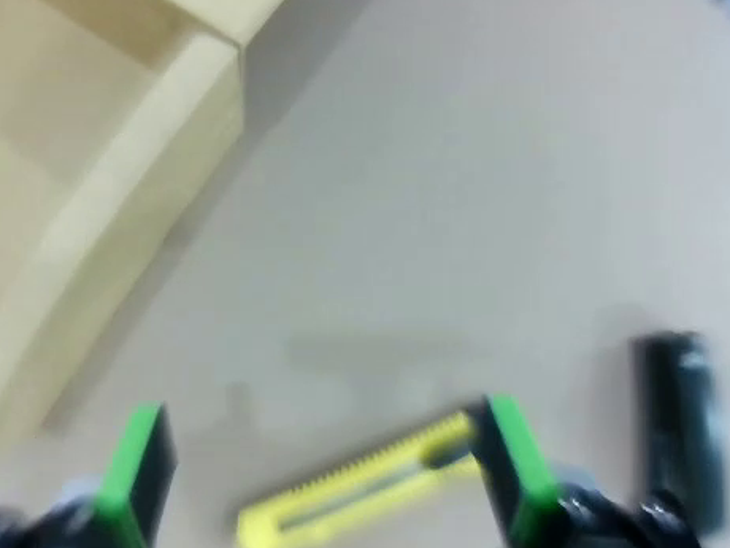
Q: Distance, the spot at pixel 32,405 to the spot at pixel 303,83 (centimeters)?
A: 19.9 centimeters
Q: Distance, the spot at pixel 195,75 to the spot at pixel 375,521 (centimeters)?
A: 21.6 centimeters
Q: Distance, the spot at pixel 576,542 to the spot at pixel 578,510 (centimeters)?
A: 0.6 centimeters
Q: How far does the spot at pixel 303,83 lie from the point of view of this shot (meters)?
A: 0.278 meters
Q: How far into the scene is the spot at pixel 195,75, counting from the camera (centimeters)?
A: 18.3 centimeters
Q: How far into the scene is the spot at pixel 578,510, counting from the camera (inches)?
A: 3.8 inches
